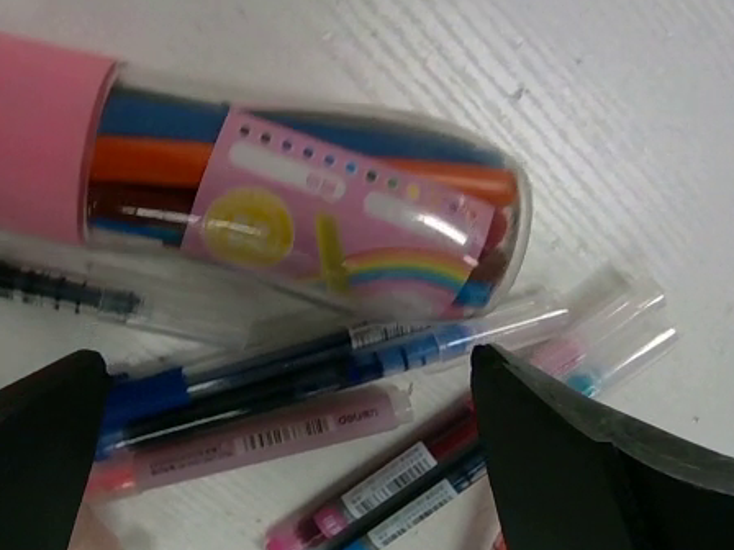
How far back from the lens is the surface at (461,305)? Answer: 0.151 m
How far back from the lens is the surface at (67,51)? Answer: 0.145 m
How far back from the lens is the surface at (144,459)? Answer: 0.173 m
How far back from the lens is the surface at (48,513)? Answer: 0.111 m
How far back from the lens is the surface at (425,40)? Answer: 0.170 m
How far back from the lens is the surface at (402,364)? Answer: 0.185 m
